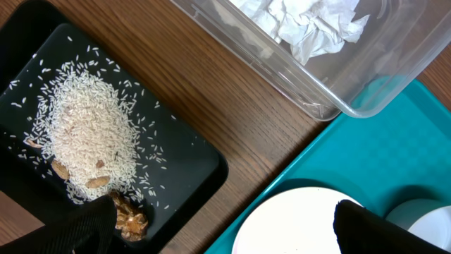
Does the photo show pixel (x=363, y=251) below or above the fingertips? below
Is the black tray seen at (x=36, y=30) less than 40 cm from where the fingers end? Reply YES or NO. YES
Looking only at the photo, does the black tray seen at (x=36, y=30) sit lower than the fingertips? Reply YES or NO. NO
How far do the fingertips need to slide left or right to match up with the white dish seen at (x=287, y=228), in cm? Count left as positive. -7.8
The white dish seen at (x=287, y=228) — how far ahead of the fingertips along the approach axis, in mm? 136
